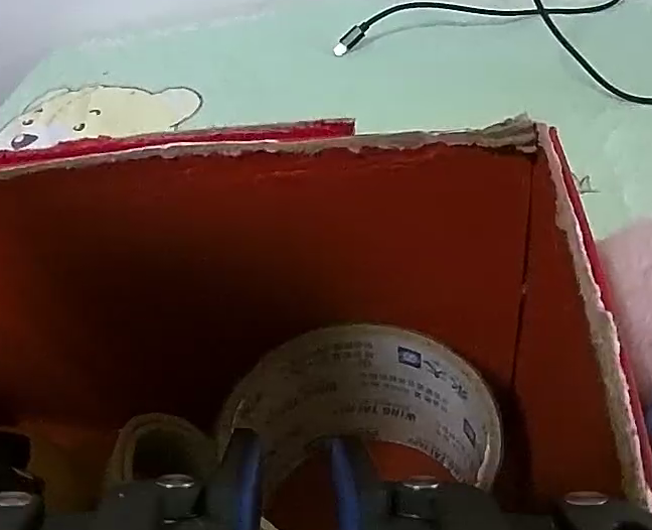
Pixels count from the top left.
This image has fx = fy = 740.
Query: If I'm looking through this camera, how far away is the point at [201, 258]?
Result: 22.3cm.
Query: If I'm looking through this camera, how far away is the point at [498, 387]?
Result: 25.5cm.
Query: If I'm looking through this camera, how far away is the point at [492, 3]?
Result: 55.0cm.
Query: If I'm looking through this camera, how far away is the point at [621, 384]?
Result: 12.3cm.
